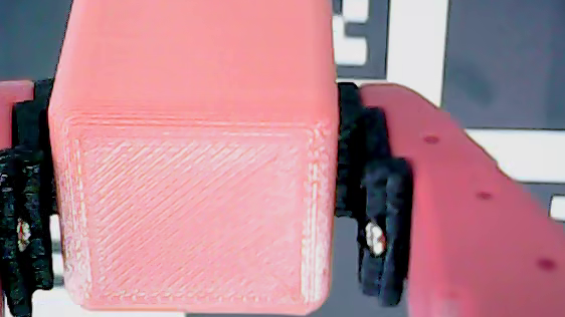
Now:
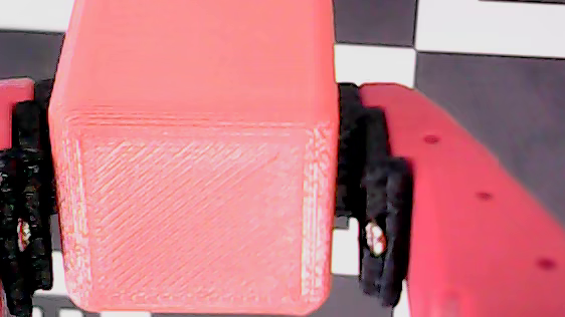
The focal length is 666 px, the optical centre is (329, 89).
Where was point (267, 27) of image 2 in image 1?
moved
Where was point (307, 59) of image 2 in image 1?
moved
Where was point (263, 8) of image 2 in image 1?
moved
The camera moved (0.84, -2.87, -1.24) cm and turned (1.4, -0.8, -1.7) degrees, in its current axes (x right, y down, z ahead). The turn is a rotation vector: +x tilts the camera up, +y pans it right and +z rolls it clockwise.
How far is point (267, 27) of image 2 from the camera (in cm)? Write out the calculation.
Same point in image 1: it moved, so can't triangulate
Depth by eye ≈ 11.4 cm
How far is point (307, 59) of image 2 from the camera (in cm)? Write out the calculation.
Same point in image 1: it moved, so can't triangulate
Depth by eye ≈ 11.0 cm
